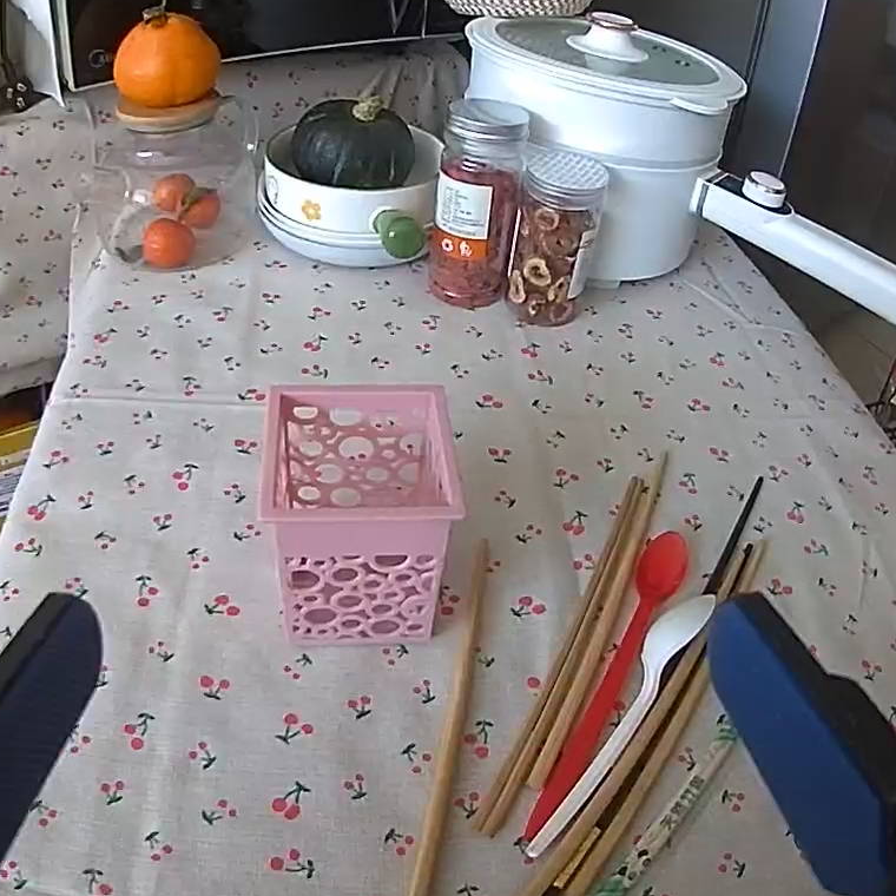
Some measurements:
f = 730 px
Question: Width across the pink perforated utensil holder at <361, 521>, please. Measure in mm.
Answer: It's about 76 mm across.

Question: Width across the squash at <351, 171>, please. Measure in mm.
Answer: It's about 98 mm across.

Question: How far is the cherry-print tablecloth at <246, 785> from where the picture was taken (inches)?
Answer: I'd estimate 10.6 in.

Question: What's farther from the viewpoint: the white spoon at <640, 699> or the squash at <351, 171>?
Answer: The squash.

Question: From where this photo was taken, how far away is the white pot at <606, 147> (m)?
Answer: About 0.485 m.

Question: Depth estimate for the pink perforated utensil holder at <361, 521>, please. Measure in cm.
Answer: Roughly 26.3 cm.

